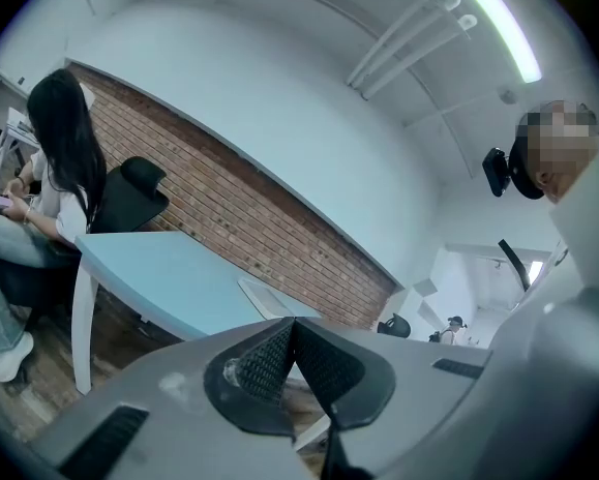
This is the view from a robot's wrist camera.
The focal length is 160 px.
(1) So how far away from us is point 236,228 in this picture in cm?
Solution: about 105.6 centimetres
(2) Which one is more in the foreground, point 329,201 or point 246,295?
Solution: point 246,295
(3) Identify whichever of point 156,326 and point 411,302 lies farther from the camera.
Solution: point 411,302
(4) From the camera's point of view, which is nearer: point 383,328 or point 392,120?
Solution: point 383,328
